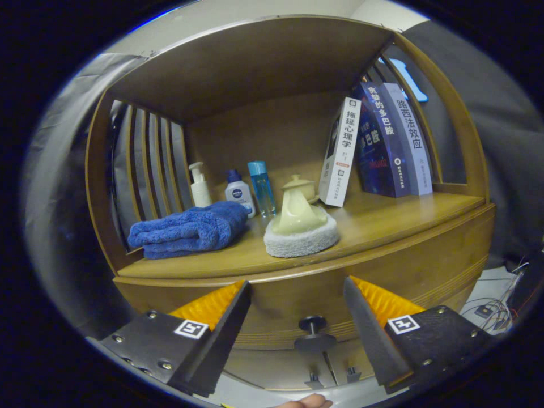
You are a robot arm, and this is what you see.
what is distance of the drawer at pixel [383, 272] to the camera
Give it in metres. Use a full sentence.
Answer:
Along the camera's viewing axis, the drawer at pixel [383, 272] is 0.133 m out.
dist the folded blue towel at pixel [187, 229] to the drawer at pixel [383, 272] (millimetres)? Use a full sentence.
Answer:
A straight line from the folded blue towel at pixel [187, 229] to the drawer at pixel [383, 272] would be 229 mm long.
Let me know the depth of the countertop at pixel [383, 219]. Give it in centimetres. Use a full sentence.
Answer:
The countertop at pixel [383, 219] is at a depth of 19.7 cm.
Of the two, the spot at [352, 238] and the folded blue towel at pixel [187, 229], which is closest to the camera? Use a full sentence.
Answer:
Depth-wise, of the spot at [352, 238] and the folded blue towel at pixel [187, 229], the nearer is the spot at [352, 238].
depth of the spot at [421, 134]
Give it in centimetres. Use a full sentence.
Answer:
In camera coordinates, the spot at [421, 134] has a depth of 22.5 cm.
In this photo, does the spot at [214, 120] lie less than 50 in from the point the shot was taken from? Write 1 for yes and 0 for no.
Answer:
1
